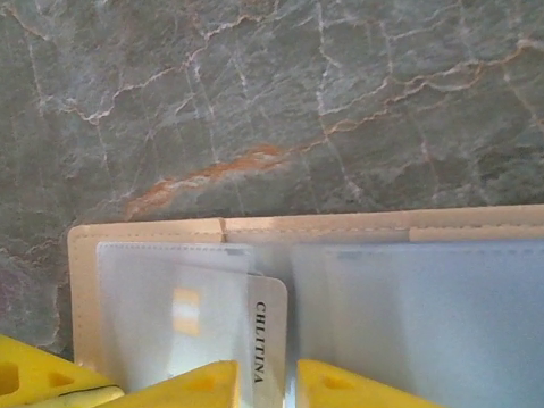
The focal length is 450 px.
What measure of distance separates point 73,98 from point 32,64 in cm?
2.4

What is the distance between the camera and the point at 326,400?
0.235ft

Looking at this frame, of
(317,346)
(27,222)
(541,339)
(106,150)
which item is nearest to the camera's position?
(541,339)

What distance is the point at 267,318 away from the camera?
3.89 inches

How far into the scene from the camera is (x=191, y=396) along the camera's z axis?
7.3cm

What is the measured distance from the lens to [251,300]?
0.331 feet

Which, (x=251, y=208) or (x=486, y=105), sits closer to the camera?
(x=486, y=105)

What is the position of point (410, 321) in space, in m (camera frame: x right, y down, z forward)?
(0.027, 0.023, 0.085)

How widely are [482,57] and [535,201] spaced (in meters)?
0.03

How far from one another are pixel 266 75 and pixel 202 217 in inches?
1.48

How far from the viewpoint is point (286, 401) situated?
10.0 centimetres

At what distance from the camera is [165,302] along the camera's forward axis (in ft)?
0.38

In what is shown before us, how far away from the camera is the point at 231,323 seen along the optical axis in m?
0.10

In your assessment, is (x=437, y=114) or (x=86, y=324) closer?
(x=437, y=114)

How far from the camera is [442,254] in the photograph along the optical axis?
0.08 metres

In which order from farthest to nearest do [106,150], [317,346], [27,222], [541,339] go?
[27,222] → [106,150] → [317,346] → [541,339]

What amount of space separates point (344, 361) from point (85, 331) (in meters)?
0.08

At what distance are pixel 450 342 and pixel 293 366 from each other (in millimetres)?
34

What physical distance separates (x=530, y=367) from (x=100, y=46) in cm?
12.8

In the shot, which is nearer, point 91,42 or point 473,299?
point 473,299

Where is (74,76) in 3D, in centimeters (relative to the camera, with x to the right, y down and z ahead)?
(-5.9, -3.8, 13.2)

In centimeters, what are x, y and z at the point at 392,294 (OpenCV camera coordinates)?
(2.4, 1.8, 8.7)

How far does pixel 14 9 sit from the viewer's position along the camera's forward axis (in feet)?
0.47
